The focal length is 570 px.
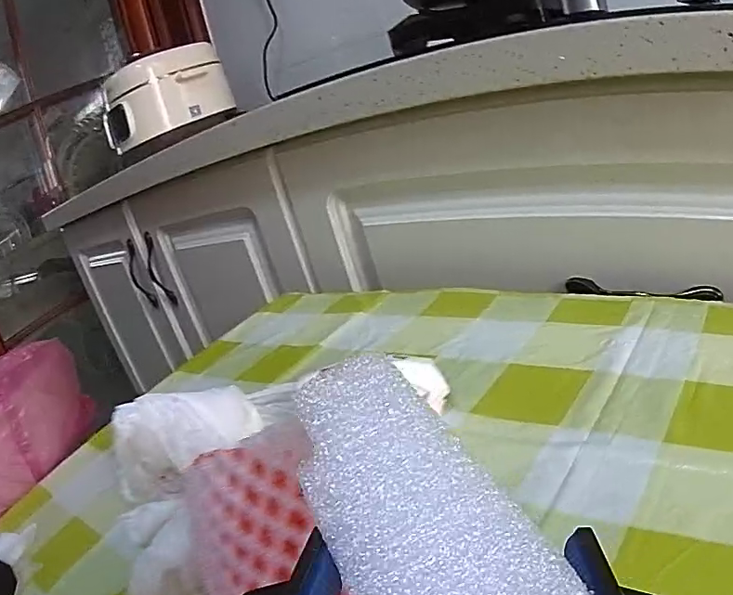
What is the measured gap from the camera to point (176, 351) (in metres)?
0.980

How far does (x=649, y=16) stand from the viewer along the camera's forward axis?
296 mm

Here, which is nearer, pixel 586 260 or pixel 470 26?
pixel 586 260

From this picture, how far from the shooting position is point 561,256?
0.443m

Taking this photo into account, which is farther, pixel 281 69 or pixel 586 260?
pixel 281 69

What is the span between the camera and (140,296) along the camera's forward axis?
0.975 m

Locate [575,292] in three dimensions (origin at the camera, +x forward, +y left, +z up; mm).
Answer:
(444, -168, 7)

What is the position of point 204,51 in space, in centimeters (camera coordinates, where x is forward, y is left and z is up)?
(114.9, 36.4, 54.8)

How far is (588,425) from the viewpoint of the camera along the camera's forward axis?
0.271m

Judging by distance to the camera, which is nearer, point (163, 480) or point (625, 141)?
point (163, 480)

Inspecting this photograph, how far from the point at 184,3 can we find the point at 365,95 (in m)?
1.193

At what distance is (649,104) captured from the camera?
0.340 metres

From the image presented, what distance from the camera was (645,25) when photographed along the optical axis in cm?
29.8

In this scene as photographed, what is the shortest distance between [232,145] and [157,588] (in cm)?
46.8

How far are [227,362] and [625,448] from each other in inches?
14.08

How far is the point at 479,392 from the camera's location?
1.091 feet

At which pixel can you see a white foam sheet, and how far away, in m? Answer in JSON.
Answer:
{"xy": [429, 562], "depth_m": 0.100}

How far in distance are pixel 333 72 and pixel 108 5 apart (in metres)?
0.716
